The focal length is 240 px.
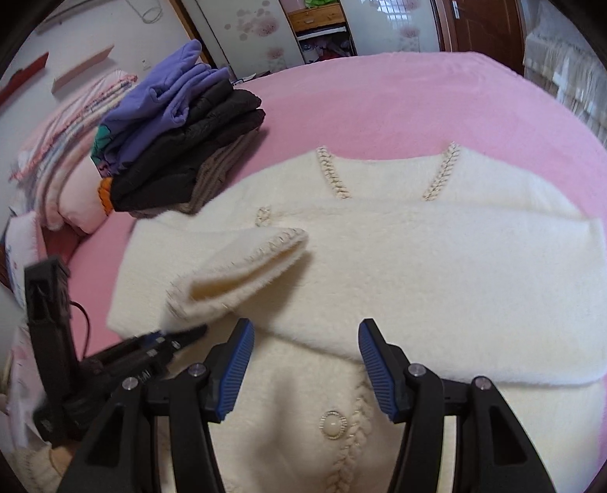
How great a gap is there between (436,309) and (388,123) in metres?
0.334

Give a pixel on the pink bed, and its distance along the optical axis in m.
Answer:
[383,102], 0.424 m

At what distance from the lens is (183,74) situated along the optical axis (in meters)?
0.316

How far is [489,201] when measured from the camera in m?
0.194

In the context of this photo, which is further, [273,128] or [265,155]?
[273,128]

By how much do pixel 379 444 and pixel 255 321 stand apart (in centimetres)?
14.0

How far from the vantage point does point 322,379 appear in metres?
0.150

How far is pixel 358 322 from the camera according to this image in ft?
0.556

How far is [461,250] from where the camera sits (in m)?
0.175

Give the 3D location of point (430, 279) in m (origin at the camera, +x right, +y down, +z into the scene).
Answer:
(0.102, 0.025, 0.170)

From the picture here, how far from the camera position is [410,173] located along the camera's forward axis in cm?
25.9

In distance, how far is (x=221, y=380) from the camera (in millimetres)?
66

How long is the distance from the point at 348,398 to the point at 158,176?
40.4 centimetres

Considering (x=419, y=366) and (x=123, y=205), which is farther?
(x=123, y=205)

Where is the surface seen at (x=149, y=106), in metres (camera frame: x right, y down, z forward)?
(-0.222, -0.208, 0.249)

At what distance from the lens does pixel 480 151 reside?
0.248m

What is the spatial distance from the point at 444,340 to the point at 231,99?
0.479 metres

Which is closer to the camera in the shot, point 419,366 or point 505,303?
point 419,366

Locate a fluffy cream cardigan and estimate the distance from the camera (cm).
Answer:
(442, 266), 17.3 cm
